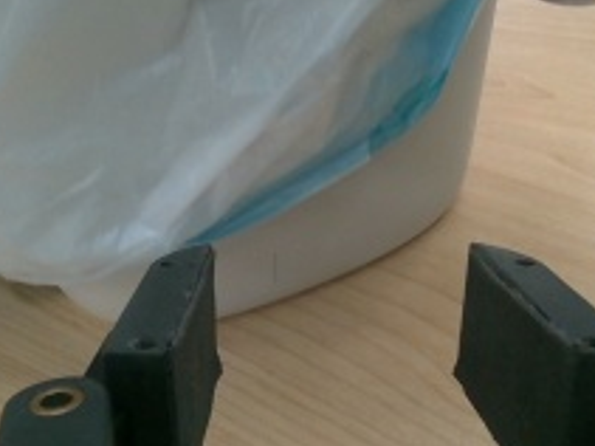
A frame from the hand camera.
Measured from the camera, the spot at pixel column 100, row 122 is 146mm away.
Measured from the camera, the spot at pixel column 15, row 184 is 149mm away.
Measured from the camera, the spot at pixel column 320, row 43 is 130mm away.
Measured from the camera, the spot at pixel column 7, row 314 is 232mm away.
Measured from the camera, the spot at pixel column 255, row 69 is 142mm away.
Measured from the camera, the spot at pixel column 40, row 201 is 154mm away.
